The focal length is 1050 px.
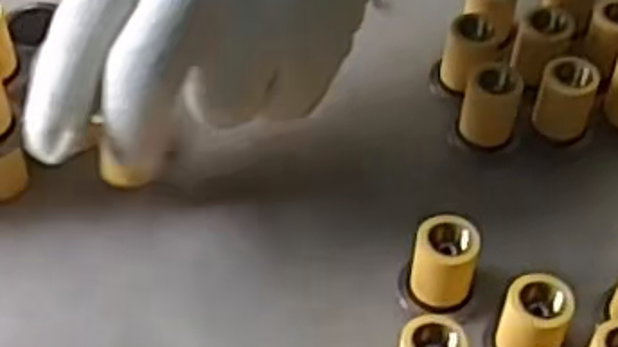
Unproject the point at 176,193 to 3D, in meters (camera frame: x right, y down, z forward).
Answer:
(-0.054, 0.008, 0.425)

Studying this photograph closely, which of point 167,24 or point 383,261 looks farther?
point 383,261

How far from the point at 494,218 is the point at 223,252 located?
11.0 centimetres

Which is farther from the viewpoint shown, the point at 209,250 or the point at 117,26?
the point at 209,250

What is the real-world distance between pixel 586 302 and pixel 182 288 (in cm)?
15.2

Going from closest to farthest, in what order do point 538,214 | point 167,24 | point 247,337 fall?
point 167,24
point 247,337
point 538,214

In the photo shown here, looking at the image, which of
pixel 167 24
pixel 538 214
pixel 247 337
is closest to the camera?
pixel 167 24

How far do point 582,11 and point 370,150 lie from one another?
4.43 inches

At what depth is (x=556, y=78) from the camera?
0.431 meters

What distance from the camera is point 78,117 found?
357 mm

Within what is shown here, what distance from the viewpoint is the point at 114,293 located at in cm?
39.5

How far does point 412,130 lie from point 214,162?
0.085 m

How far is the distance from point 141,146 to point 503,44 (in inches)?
7.47

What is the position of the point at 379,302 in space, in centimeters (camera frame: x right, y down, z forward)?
(2.7, 4.9, 39.5)

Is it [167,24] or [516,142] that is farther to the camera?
[516,142]

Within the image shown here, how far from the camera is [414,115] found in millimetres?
452

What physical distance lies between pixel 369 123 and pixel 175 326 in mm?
125

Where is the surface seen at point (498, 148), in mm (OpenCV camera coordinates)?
(79, -10, 444)

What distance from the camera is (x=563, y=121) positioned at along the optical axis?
1.439 ft

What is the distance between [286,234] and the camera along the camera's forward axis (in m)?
0.415

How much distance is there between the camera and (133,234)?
0.413 m

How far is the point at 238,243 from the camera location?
41.2 centimetres

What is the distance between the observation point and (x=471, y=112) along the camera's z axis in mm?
437
